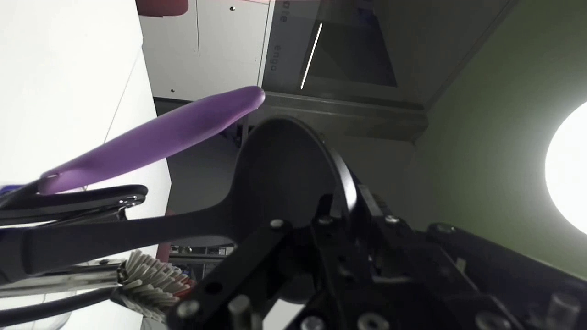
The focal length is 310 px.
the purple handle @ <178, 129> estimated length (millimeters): 134
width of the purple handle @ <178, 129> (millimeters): 23
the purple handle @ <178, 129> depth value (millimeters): 187
